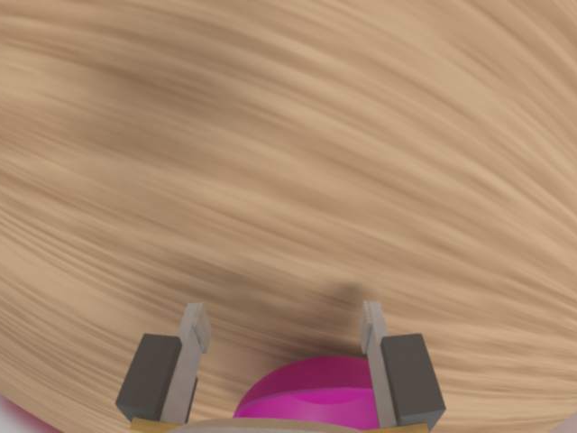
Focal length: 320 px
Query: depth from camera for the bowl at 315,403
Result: roughly 0.205 m
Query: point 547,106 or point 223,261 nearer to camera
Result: point 547,106
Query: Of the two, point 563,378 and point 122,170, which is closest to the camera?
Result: point 122,170
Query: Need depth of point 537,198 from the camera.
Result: roughly 0.119 m
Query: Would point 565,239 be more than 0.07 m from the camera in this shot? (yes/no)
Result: yes
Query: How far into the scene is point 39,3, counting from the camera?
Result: roughly 0.088 m
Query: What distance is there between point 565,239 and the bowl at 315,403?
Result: roughly 0.195 m
